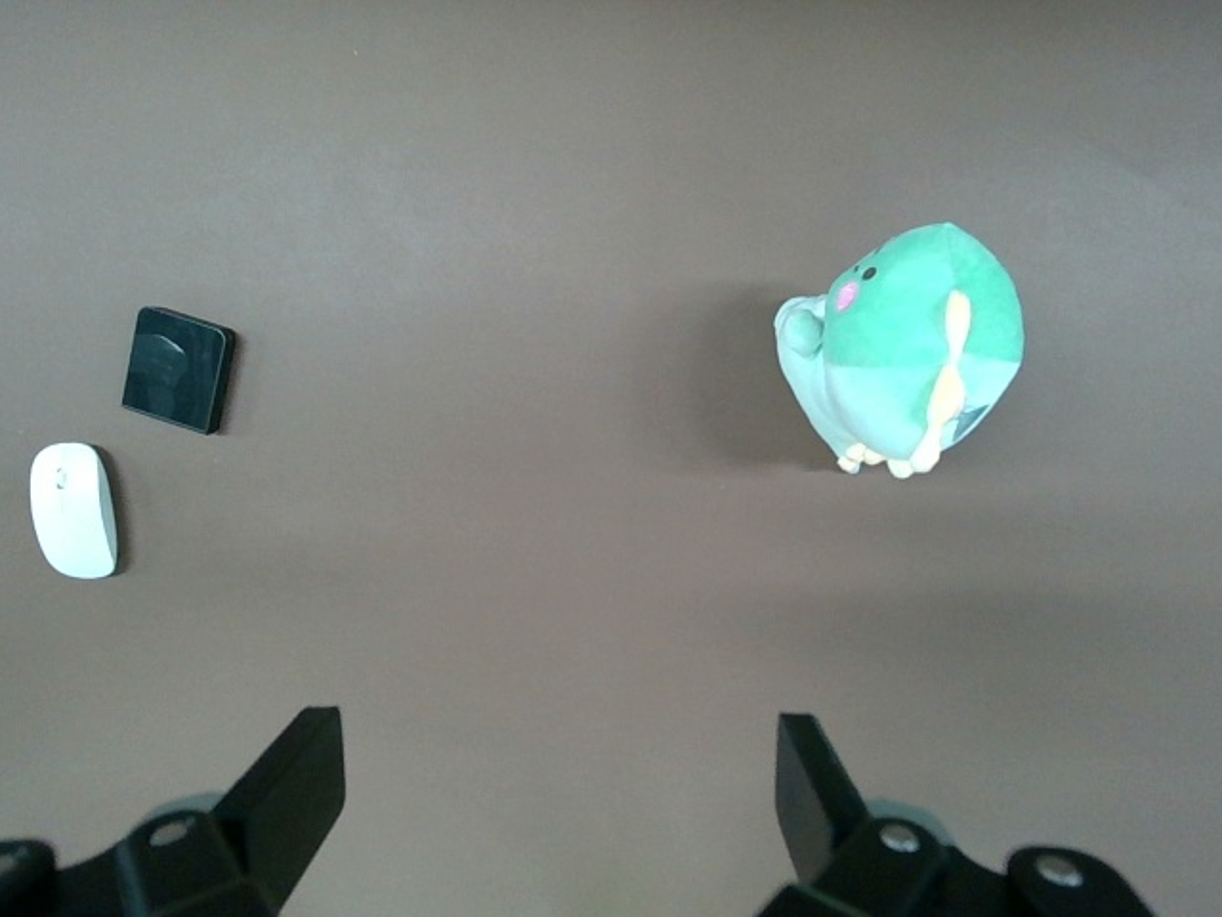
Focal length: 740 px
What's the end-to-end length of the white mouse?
112 mm
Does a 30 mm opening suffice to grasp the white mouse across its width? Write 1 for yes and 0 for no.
0
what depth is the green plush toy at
382 mm
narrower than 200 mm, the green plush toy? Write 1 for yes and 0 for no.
1
